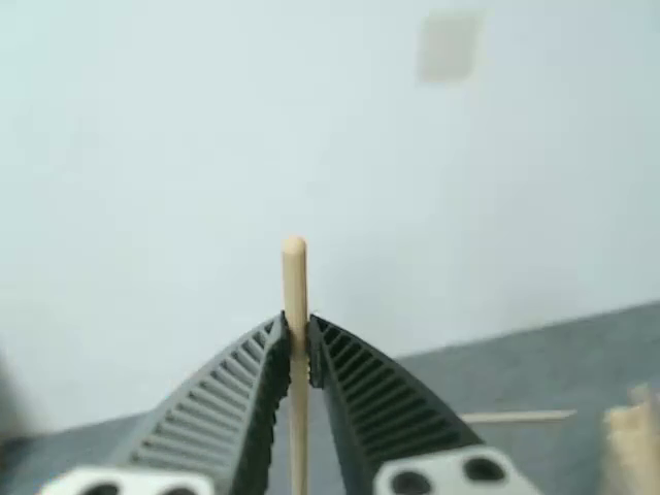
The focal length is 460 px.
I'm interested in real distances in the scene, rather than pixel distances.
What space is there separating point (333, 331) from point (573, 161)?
1.635 feet

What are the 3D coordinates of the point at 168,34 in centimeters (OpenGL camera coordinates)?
(-13.7, 18.3, -40.2)

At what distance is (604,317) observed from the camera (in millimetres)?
636

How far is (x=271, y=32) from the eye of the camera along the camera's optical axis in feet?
1.36

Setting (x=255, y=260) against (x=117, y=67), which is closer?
(x=117, y=67)

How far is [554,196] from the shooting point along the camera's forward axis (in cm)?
54.2

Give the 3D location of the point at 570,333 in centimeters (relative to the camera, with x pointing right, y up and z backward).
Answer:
(31.9, -11.2, -61.4)

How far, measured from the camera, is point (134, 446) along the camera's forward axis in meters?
0.08

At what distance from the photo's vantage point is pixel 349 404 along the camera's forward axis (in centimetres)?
9.5

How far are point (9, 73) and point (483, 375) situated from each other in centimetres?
57.3

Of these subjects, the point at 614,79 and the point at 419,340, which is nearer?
the point at 614,79

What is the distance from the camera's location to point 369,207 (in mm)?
513

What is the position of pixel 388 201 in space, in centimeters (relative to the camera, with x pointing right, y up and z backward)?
(6.6, 5.1, -51.3)

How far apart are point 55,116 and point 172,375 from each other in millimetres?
324

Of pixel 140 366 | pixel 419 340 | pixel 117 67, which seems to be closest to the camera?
pixel 117 67

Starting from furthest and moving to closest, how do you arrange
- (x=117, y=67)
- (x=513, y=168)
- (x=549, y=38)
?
(x=513, y=168)
(x=549, y=38)
(x=117, y=67)

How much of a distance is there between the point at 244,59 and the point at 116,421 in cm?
43.2

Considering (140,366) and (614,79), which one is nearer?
(614,79)

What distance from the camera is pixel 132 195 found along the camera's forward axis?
0.46 meters

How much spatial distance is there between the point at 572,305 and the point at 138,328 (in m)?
0.56

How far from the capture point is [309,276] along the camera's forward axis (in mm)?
543

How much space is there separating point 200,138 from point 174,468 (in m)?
0.41

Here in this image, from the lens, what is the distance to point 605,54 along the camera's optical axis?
46.9 centimetres
